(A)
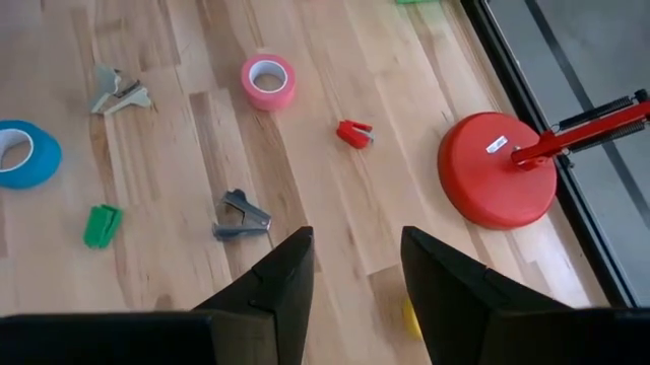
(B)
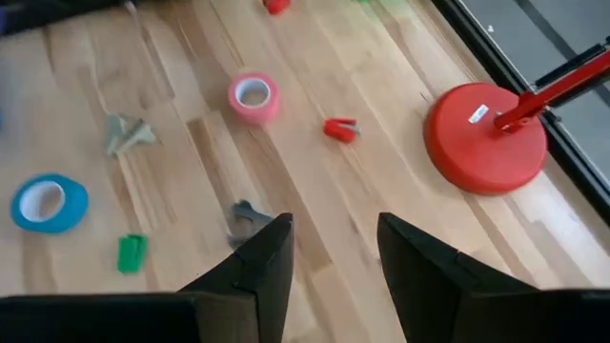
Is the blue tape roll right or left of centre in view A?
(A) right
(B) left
(B)
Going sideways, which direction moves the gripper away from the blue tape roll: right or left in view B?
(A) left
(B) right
(B)
